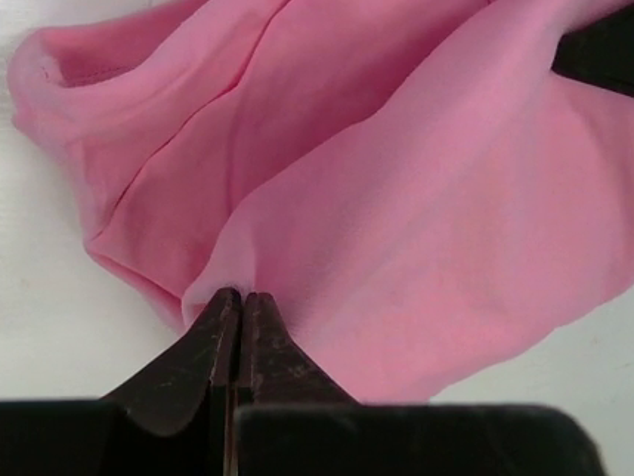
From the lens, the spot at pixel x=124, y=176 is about 0.203 m away.
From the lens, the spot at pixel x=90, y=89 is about 0.182 m away.
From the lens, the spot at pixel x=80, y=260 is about 0.226 m away.
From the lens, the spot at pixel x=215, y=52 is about 0.195 m away.
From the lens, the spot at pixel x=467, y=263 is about 0.252 m away.
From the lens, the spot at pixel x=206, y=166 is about 0.215 m away.
